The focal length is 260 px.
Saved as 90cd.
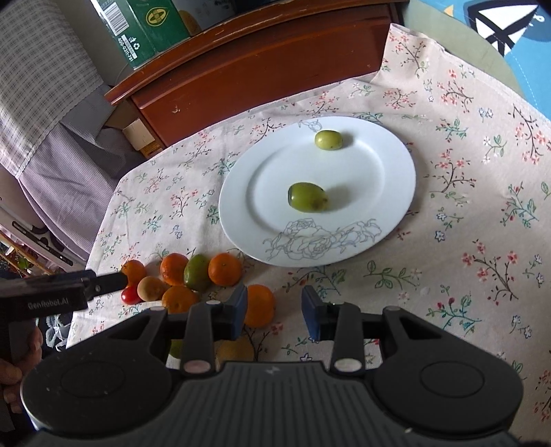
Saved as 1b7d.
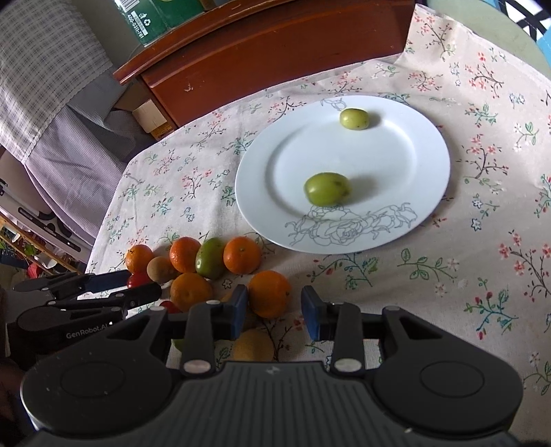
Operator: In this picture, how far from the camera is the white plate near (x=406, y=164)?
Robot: Approx. 0.19 meters.
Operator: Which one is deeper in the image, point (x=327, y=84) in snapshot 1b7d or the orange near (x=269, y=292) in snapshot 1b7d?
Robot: Point (x=327, y=84) in snapshot 1b7d.
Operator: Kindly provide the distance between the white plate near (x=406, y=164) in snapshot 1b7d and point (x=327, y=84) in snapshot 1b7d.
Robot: Approx. 0.20 meters.
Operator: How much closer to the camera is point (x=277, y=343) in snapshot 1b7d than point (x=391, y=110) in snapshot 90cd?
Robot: 0.12 meters.
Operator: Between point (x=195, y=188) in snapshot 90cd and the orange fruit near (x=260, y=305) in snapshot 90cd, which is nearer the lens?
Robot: The orange fruit near (x=260, y=305) in snapshot 90cd.
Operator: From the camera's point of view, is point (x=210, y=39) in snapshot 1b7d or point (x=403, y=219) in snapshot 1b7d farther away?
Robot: Point (x=210, y=39) in snapshot 1b7d.
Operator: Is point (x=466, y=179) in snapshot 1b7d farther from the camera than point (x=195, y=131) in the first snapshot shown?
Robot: No.
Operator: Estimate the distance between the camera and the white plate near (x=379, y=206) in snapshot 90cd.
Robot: Approx. 0.20 meters.
